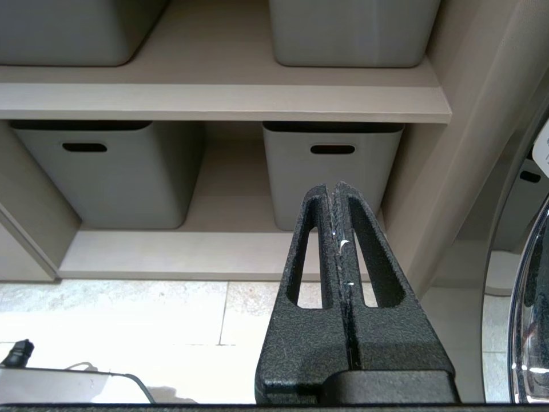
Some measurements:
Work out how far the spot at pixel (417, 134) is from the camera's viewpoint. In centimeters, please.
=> The spot at pixel (417, 134) sits about 61.3 cm away.
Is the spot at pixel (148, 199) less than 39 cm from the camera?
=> No.
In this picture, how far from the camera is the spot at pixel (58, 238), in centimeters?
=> Approximately 82.2 cm.
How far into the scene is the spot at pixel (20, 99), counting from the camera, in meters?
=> The depth is 0.537 m.
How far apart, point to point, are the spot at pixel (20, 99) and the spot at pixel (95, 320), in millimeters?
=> That's roughly 455 mm.
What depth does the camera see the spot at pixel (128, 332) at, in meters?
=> About 0.768 m.
